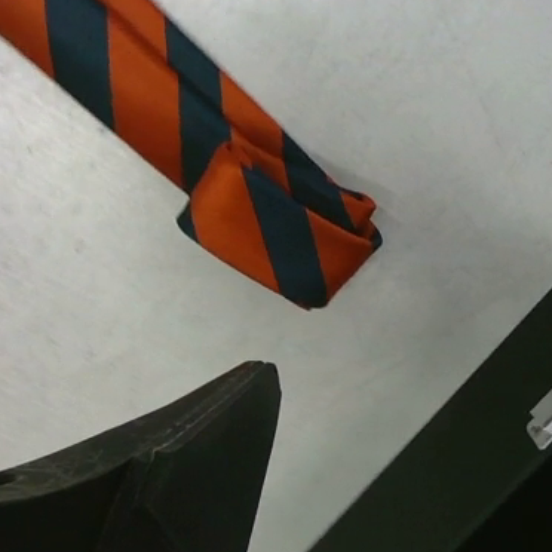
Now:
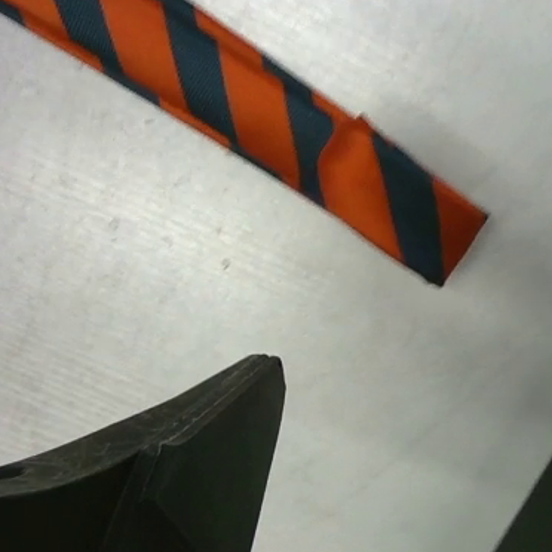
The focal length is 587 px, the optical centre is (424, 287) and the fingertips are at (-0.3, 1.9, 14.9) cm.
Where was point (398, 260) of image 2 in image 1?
[271, 288]
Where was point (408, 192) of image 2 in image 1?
[285, 230]
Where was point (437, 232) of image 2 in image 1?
[317, 263]
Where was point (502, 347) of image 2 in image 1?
[360, 370]
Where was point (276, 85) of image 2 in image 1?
[173, 79]
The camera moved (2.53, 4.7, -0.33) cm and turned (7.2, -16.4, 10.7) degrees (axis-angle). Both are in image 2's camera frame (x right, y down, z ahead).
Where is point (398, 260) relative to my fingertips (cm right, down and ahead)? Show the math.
Match in image 1: (271, 288)
Lens distortion: small
Without the rotation = (271, 288) rotated by (-7.2, 16.4, -10.7) degrees = (451, 373)
Disparity in y = 373 - 260 = 113 px
Pixels from centre = 373 - 287 = 86 px
Depth = (focal length * move down - pixels from centre * move ahead) / disparity = (587 * 4.7 - 86 * (-0.33)) / 113 = (2758.9 - (-28.38)) / 113 = 2787.28 / 113 = 24.7 cm
Right of the camera = (x - centre x) * depth / focal length = (398 - 424) * 24.7 / 587 = -1.1 cm
Down from the camera = (y - centre y) * depth / focal length = (260 - 287) * 24.7 / 587 = -1.1 cm
Offset = (right, down, depth) - fingertips = (-1.1, -1.1, 24.7) - (-0.3, 1.9, 14.9) = (-0.8, -3.0, 9.8) cm
If I closed now, would that point be between the fingertips? no
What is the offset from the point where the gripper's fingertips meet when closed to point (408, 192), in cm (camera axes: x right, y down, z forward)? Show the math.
Match in image 1: (285, 230)
Lens distortion: small
Without the rotation = (285, 230) rotated by (-7.2, 16.4, -10.7) degrees = (454, 315)
Disparity in y = 315 - 192 = 123 px
Pixels from centre = 315 - 287 = 28 px
Depth = (focal length * move down - pixels from centre * move ahead) / disparity = (587 * 4.7 - 28 * (-0.33)) / 123 = (2758.9 - (-9.24)) / 123 = 2768.14 / 123 = 22.5 cm
Right of the camera = (x - centre x) * depth / focal length = (408 - 424) * 22.5 / 587 = -0.6 cm
Down from the camera = (y - centre y) * depth / focal length = (192 - 287) * 22.5 / 587 = -3.6 cm
Offset = (right, down, depth) - fingertips = (-0.6, -3.6, 22.5) - (-0.3, 1.9, 14.9) = (-0.3, -5.5, 7.6) cm
If I closed now, would that point be between the fingertips? no
